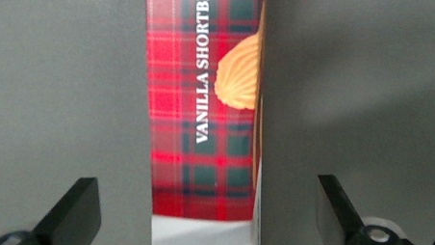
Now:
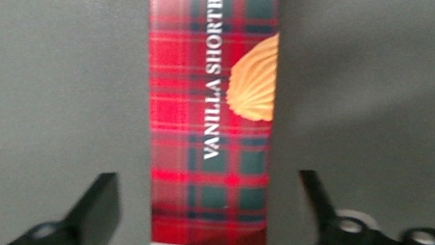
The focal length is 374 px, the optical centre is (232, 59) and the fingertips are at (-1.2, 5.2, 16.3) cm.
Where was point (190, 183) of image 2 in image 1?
[185, 163]
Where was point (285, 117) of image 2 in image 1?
[281, 108]
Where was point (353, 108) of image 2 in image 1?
[348, 100]
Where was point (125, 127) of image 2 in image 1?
[134, 117]
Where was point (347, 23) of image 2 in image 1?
[338, 19]
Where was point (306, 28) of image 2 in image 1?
[299, 24]
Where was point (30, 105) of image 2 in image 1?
[48, 98]
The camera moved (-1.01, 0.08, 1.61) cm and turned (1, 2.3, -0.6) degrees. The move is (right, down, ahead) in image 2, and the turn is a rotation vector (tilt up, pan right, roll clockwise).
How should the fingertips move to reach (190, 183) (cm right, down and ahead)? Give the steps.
Same point in image 1: (185, 163)
Lens distortion: small
Corrected for the turn = (185, 163) rotated by (-1, -2.3, 0.6) degrees = (168, 170)
Disparity in x = 168 − 190 = -22 px
Pixels from centre = 168 − 232 = -64 px
Depth = (focal length × move right − pixels from centre × move ahead) ÷ disparity = (374 × (-1.01) − (-64) × 1.61) ÷ (-22) = (-377.74 − (-103.04)) ÷ (-22) = -274.7 ÷ (-22) = 12.5 cm
Right of the camera = (x − centre x) × depth ÷ focal length = (190 − 232) × 12.5 ÷ 374 = -1.4 cm
Down from the camera = (y − centre y) × depth ÷ focal length = (183 − 59) × 12.5 ÷ 374 = 4.1 cm
From the fingertips = (right, down, depth) − fingertips = (-1.4, 4.1, 12.5) − (-1.2, 5.2, 16.3) = (-0.2, -1.1, -3.8) cm
Is that point where the fingertips would close? maybe
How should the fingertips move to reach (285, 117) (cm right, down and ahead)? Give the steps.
Same point in image 1: (281, 108)
Lens distortion: small
Corrected for the turn = (281, 108) rotated by (-1, -2.3, 0.6) degrees = (265, 115)
Disparity in x = 265 − 285 = -20 px
Pixels from centre = 265 − 232 = 33 px
Depth = (focal length × move right − pixels from centre × move ahead) ÷ disparity = (374 × (-1.01) − 33 × 1.61) ÷ (-20) = (-377.74 − 53.13) ÷ (-20) = -430.87 ÷ (-20) = 21.5 cm
Right of the camera = (x − centre x) × depth ÷ focal length = (285 − 232) × 21.5 ÷ 374 = 3.0 cm
Down from the camera = (y − centre y) × depth ÷ focal length = (117 − 59) × 21.5 ÷ 374 = 3.3 cm
From the fingertips = (right, down, depth) − fingertips = (3.0, 3.3, 21.5) − (-1.2, 5.2, 16.3) = (4.2, -1.9, 5.2) cm
Is that point where the fingertips would close? no
